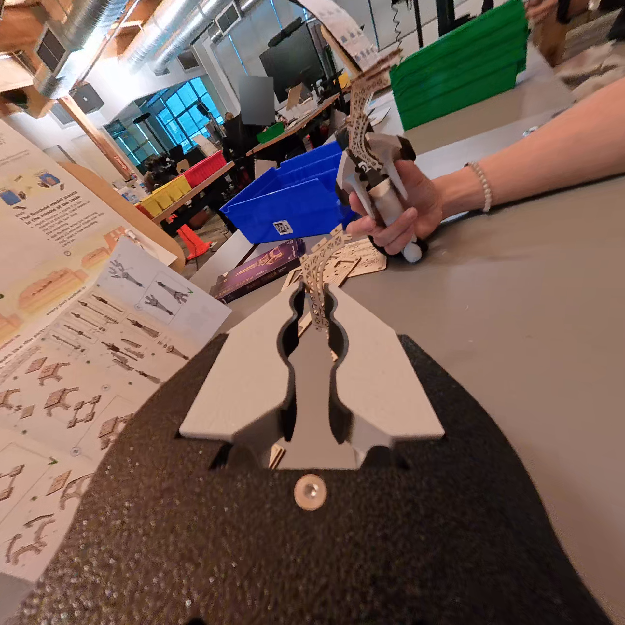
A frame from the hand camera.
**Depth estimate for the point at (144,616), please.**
Approximately 4 centimetres.

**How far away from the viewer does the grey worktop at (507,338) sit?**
The camera is 21 centimetres from the grey worktop at (507,338).

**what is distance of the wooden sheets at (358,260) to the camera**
Depth: 38 centimetres.

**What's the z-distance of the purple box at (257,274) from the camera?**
About 46 centimetres.

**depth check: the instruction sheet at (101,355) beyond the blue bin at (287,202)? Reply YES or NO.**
NO.

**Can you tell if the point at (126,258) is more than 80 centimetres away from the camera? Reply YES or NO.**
NO.

